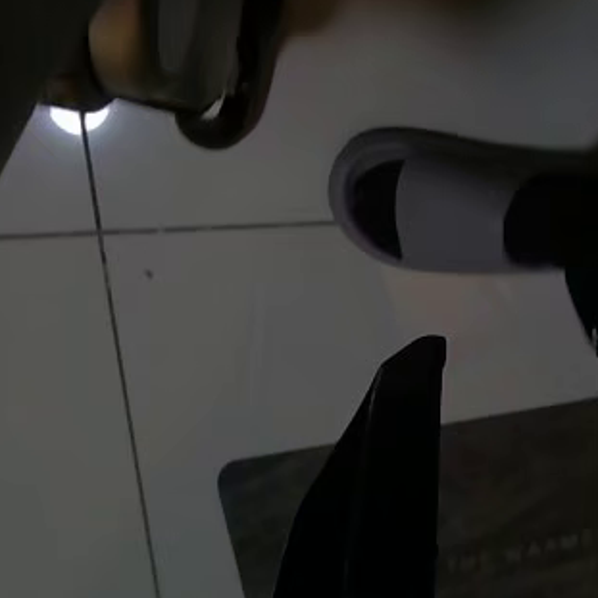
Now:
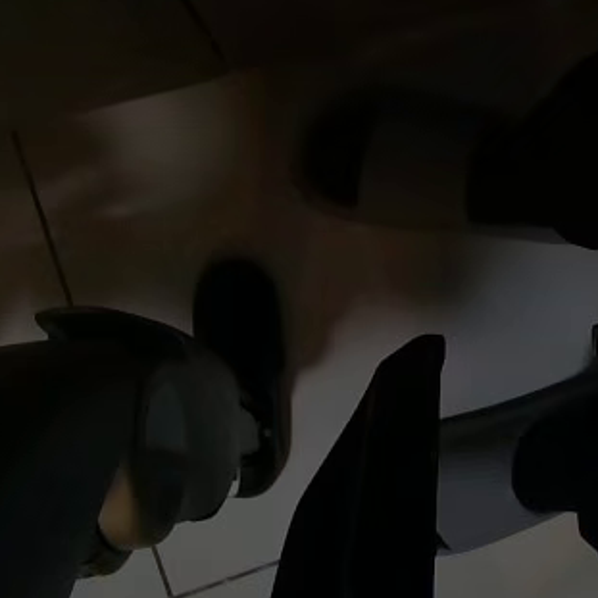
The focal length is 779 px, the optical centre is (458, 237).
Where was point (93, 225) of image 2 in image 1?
out of view
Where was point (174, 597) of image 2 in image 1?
[102, 231]
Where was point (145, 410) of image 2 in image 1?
out of view
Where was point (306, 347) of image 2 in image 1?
[309, 9]
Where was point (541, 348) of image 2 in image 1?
[553, 96]
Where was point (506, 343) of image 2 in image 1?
[520, 77]
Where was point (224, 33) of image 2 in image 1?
out of view
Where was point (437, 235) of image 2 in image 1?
out of view
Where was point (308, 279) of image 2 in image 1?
out of view
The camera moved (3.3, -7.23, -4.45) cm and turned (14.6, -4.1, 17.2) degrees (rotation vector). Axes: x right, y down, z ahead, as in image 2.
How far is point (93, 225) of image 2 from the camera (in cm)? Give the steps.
Match in image 1: out of view, so can't triangulate
Depth ≈ 57.7 cm
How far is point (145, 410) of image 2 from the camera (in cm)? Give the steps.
Match in image 1: out of view, so can't triangulate
Depth ≈ 28.7 cm
